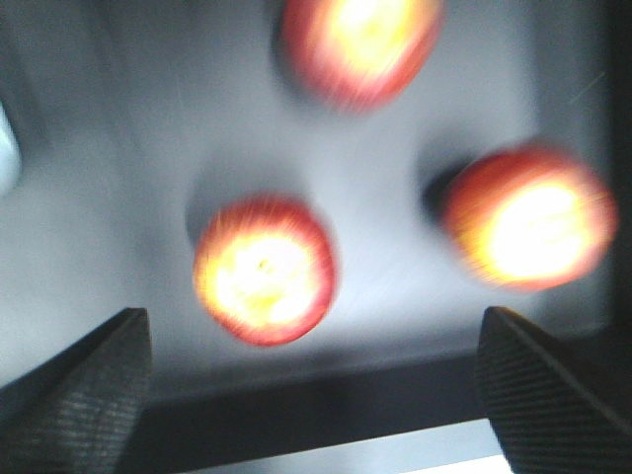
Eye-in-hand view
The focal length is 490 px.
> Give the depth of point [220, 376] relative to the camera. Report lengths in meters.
0.298 m
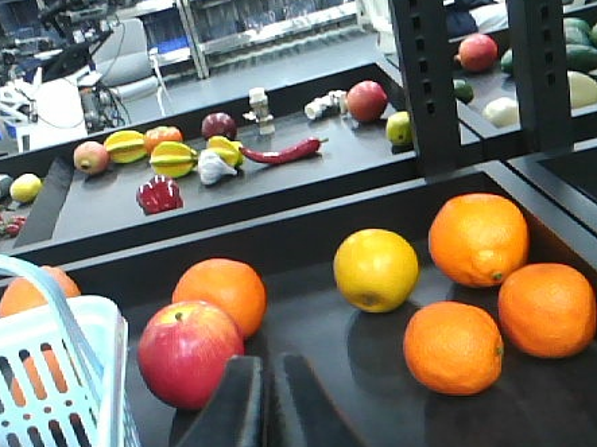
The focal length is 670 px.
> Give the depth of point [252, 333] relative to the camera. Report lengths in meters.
0.685 m
